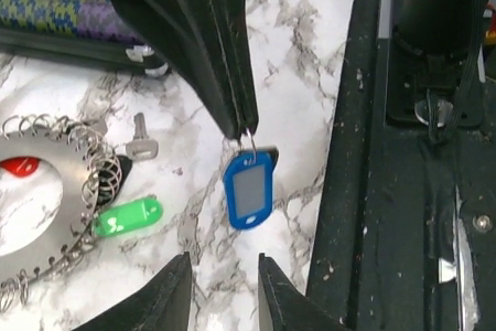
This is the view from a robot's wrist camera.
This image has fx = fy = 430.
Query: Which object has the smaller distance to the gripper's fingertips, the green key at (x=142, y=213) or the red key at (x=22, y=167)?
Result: green key
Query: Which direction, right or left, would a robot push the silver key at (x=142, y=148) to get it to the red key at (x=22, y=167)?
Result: left
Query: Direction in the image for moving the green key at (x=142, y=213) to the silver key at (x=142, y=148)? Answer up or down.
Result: up
